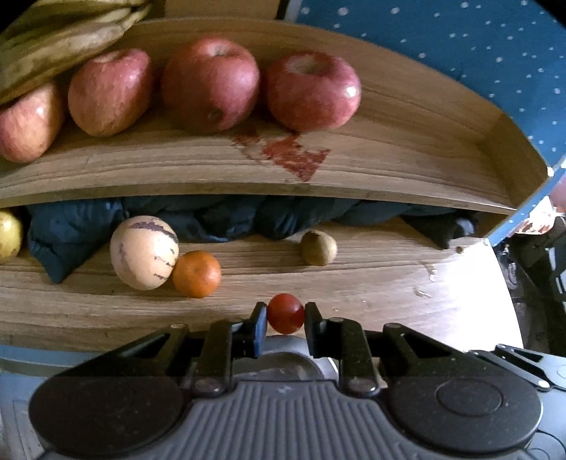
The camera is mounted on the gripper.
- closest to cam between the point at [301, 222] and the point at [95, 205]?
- The point at [95, 205], by the look of it.
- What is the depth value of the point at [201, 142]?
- 153 mm from the camera.
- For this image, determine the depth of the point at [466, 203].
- Roughly 194 mm from the viewpoint.
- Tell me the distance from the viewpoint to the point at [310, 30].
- Maybe 148 mm.
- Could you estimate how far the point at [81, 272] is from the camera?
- 156 mm, roughly.
